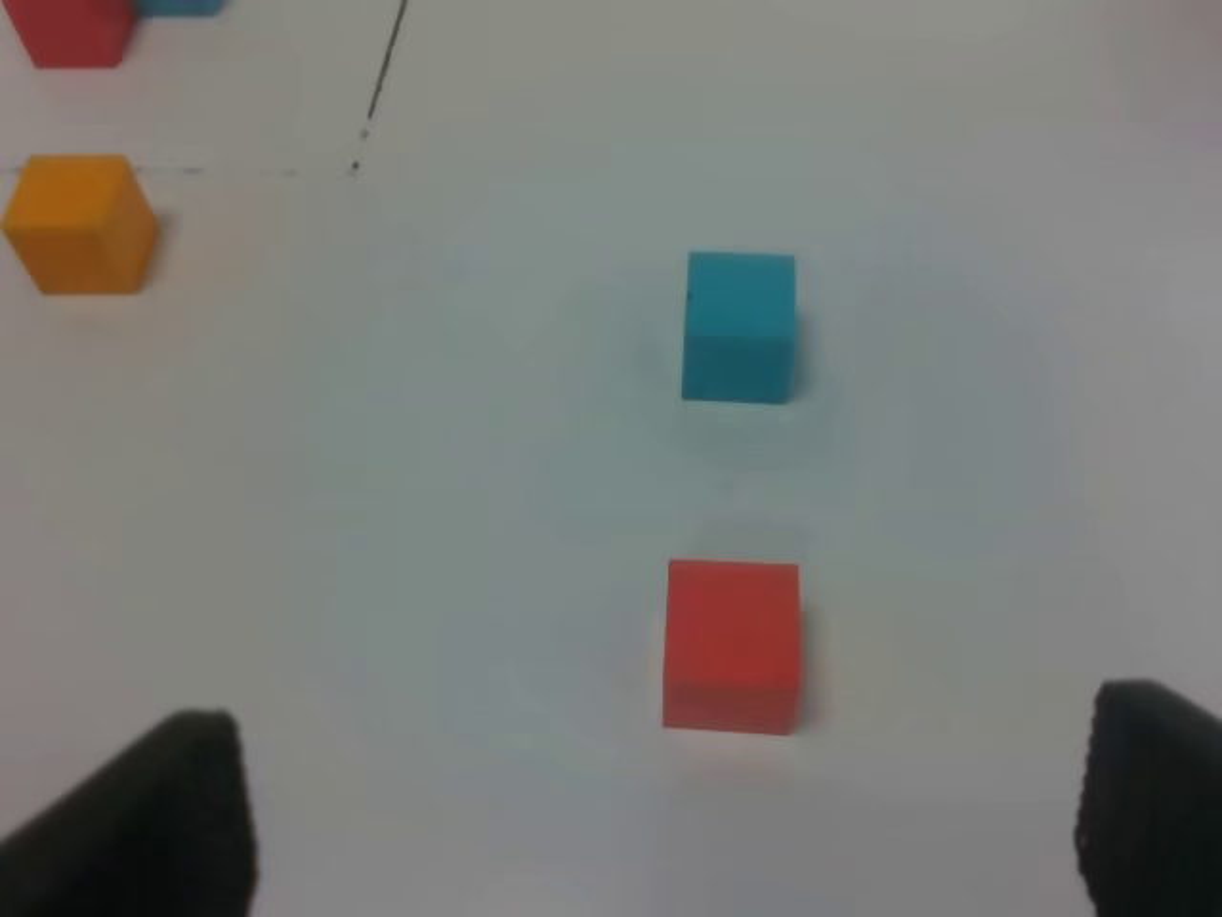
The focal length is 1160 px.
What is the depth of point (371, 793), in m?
0.353
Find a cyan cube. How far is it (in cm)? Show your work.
Location: (739, 325)
Edges: (737, 400), (744, 255)
Size in the image = sqrt((744 - 737)^2 + (400 - 255)^2) = 145 px
True size ≈ 5.4 cm
Distance from the camera = focal length * true size / size in the image = 1160 * 5.4 / 145 = 43.2 cm
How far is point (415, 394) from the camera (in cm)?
44.3
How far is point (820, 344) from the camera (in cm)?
45.7
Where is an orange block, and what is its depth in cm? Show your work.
Location: (79, 220)
Edges: (81, 157), (81, 293)
Size in the image = 293 - 157 = 136 px
True size ≈ 5.3 cm
Distance from the camera = focal length * true size / size in the image = 1160 * 5.3 / 136 = 45.2 cm
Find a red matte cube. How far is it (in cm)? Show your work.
Location: (732, 673)
Edges: (730, 730), (737, 562)
Size in the image = sqrt((737 - 730)^2 + (730 - 562)^2) = 168 px
True size ≈ 5.1 cm
Distance from the camera = focal length * true size / size in the image = 1160 * 5.1 / 168 = 35.2 cm
